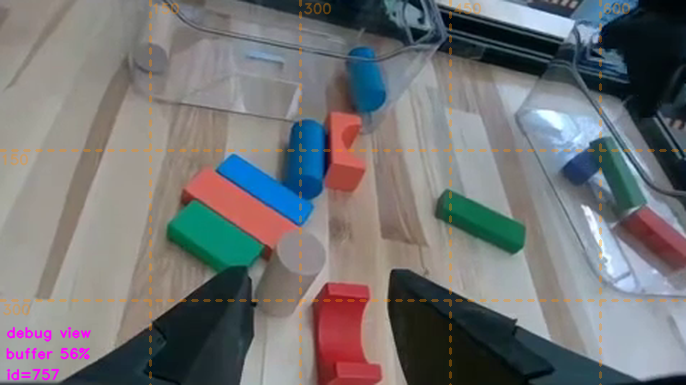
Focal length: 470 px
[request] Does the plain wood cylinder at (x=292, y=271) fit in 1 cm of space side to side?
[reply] no
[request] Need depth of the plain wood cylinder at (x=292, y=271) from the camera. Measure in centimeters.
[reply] around 26.2 cm
